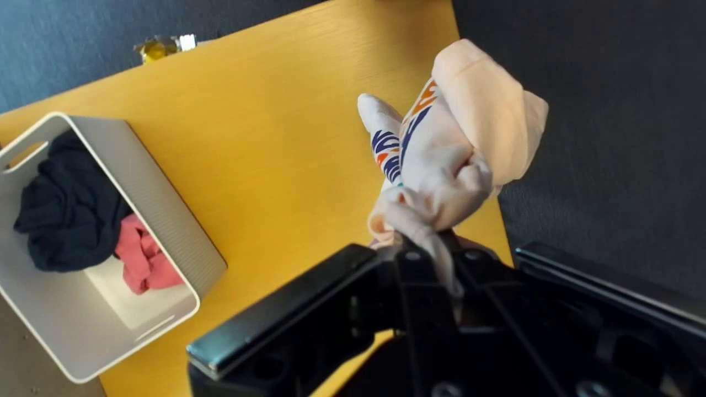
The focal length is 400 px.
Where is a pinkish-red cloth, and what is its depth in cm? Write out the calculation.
Pixel: (145, 259)
Edges: (119, 230), (159, 289)
Size in the image = sqrt((159 - 119)^2 + (289 - 230)^2) = 71 px
Physical size: about 12.8 cm
Depth = focal length * physical size / size in the image = 400 * 12.8 / 71 = 72.1 cm
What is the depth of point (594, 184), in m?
1.537
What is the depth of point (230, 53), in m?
0.745
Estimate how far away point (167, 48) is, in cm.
116.7
